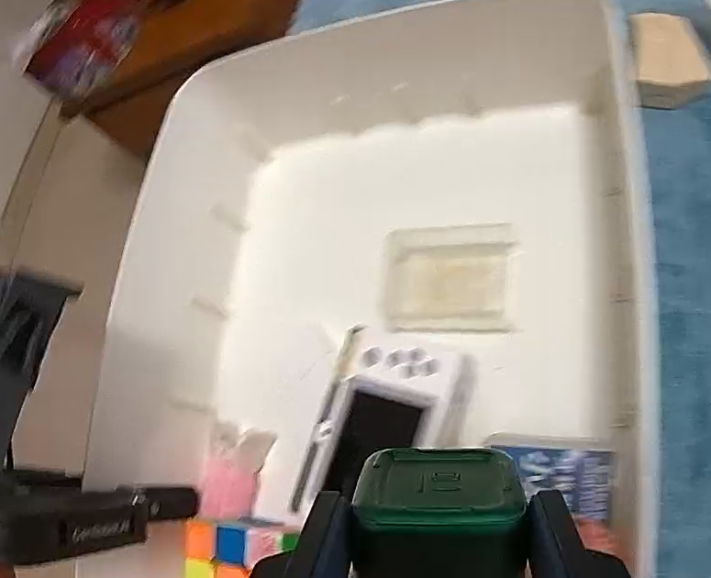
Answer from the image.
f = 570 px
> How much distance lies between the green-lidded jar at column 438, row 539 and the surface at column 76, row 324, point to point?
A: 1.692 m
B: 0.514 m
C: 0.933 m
A
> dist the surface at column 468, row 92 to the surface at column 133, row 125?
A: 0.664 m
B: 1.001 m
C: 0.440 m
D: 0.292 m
B
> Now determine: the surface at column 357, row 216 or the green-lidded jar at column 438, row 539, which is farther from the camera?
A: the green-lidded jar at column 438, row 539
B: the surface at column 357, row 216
B
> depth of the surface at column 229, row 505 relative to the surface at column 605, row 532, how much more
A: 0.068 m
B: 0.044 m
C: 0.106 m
C
